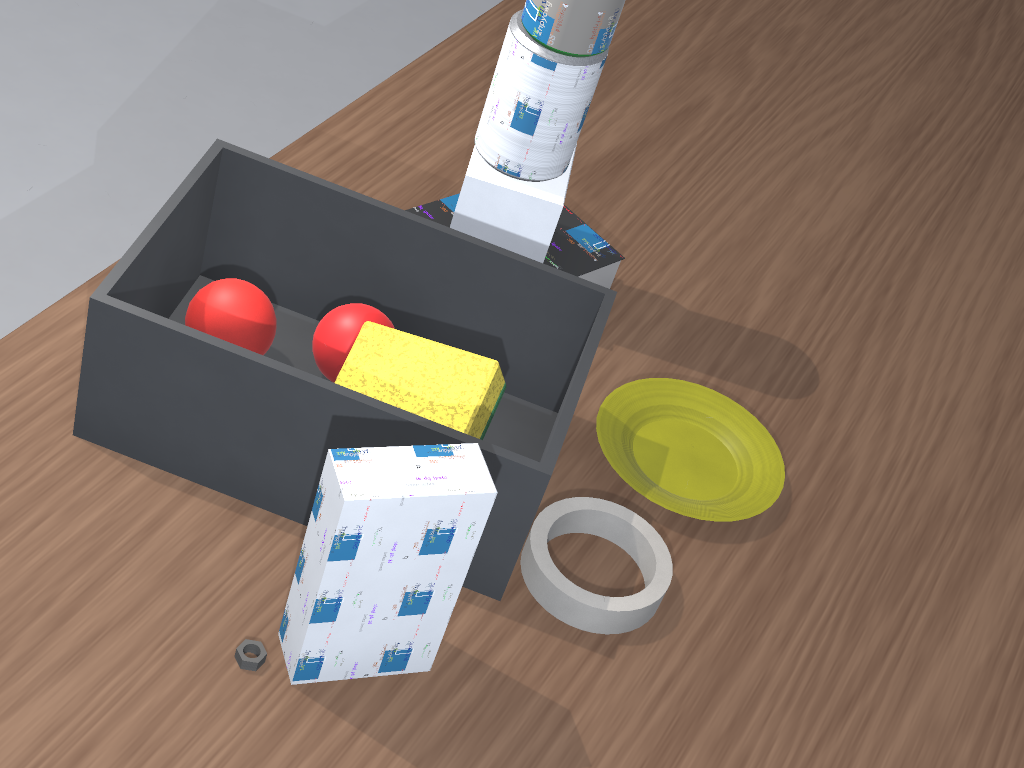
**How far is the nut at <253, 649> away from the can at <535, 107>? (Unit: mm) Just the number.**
439

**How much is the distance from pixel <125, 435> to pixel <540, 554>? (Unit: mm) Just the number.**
280

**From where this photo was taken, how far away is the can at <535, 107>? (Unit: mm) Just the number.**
1159

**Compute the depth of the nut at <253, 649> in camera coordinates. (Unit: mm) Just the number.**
968

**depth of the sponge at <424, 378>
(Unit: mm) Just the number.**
1062

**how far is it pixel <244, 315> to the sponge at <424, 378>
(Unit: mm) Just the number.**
137

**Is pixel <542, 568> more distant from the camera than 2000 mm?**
no

